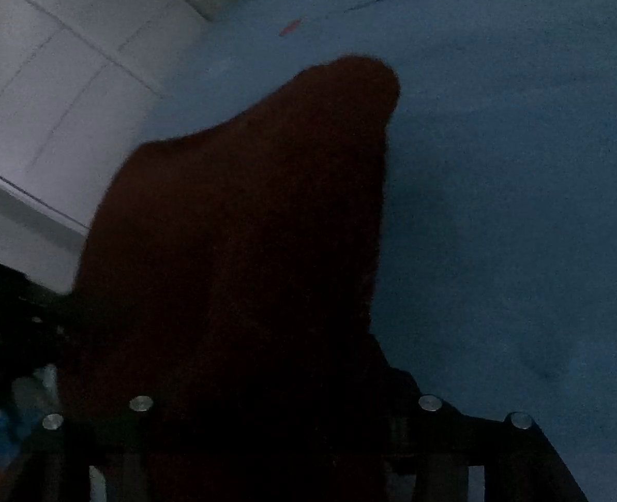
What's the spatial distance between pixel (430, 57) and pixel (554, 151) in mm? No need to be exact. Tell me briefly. The 3D distance between pixel (430, 57) and pixel (554, 151) comes to 136 mm.
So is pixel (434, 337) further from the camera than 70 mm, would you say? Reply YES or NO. YES.
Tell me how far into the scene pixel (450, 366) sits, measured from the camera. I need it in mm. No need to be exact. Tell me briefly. In this image, the depth of pixel (450, 366) is roughly 121 mm.
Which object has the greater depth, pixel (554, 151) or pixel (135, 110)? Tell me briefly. Between pixel (554, 151) and pixel (135, 110), the object deeper in the scene is pixel (135, 110).
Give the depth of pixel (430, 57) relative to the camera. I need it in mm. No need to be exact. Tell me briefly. Looking through the camera, pixel (430, 57) is about 211 mm away.
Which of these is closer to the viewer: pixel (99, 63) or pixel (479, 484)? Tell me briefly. Of the two, pixel (99, 63) and pixel (479, 484), the one nearest the camera is pixel (479, 484).
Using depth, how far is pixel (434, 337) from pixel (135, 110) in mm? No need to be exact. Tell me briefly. Pixel (434, 337) and pixel (135, 110) are 1441 mm apart.
